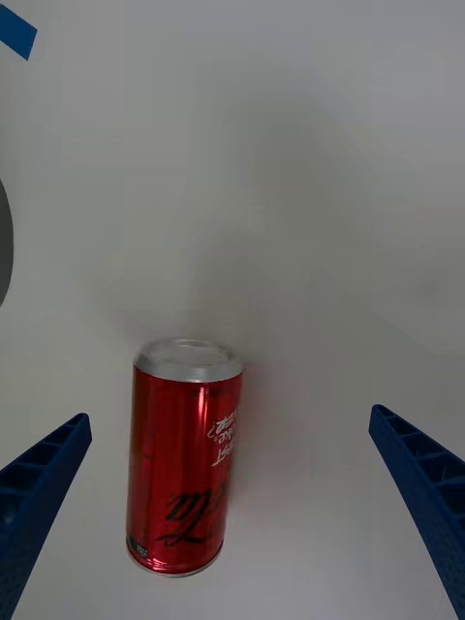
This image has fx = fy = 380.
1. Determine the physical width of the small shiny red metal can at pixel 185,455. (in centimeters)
4.9
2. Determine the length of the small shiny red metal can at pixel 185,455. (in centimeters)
11.4
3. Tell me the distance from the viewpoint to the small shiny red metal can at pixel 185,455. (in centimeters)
16.7
